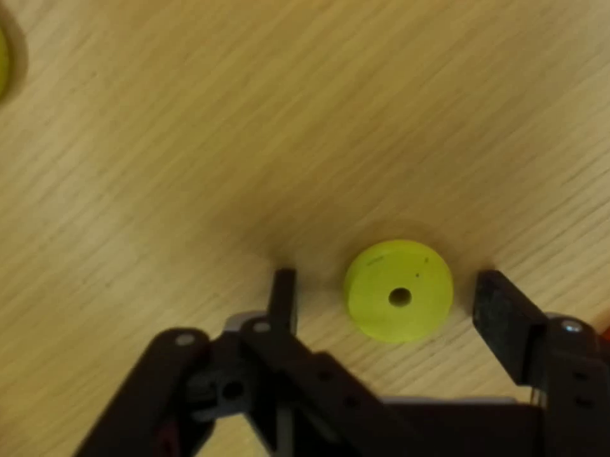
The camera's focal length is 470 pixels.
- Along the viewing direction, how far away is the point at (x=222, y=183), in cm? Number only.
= 15.1
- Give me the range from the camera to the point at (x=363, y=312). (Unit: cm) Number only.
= 15.8
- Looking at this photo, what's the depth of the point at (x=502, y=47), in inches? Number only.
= 5.4
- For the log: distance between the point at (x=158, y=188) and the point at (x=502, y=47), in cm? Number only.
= 11.4
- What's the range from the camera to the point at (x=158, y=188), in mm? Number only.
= 151
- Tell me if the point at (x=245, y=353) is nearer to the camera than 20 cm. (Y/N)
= Y
